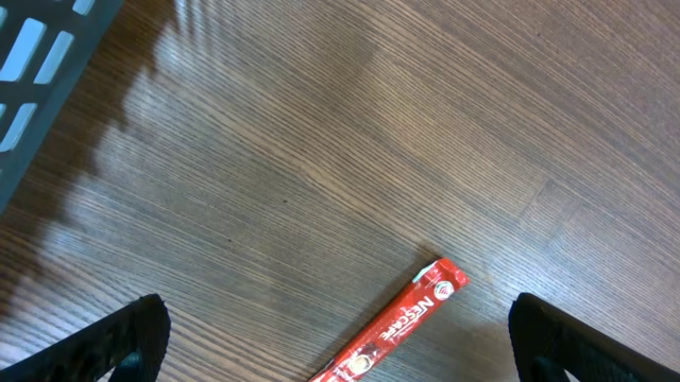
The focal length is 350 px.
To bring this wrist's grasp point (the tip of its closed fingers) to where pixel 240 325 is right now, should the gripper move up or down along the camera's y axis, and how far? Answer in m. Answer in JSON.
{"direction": "down", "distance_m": 0.062}

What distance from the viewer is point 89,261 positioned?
0.22m

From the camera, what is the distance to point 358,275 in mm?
253

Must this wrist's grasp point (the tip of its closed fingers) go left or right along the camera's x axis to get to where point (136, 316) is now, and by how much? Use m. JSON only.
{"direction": "left", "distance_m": 0.048}

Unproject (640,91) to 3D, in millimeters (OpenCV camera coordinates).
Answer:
(228, -77, 261)

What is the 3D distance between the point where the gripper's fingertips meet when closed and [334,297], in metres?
0.16

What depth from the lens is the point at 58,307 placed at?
0.23m

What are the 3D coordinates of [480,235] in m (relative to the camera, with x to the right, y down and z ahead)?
(0.106, 0.033, 0.262)

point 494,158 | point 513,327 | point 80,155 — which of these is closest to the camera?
point 513,327

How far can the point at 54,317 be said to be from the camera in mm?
226

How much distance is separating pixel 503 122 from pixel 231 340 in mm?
252

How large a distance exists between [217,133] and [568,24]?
0.26 meters

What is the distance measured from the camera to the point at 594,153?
0.868 feet

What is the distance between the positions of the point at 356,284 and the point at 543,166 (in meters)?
0.17

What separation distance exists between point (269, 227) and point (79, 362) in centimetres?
17.2

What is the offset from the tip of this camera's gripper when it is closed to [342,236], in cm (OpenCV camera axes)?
(0.2, -0.2, 15.0)

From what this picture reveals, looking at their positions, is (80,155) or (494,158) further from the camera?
(494,158)

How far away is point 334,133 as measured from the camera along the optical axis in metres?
0.23

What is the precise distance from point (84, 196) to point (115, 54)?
3.55 inches

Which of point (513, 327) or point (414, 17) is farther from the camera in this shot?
point (414, 17)

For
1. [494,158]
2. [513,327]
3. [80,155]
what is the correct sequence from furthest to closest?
[494,158] > [80,155] > [513,327]

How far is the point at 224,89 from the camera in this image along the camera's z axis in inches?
8.51

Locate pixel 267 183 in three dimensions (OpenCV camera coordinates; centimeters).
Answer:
(-4.9, -0.6, 23.1)

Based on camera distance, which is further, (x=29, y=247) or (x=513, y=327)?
(x=29, y=247)

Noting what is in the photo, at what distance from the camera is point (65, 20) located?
0.15m

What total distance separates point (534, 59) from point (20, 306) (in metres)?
0.39

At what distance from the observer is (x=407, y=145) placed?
0.24 meters
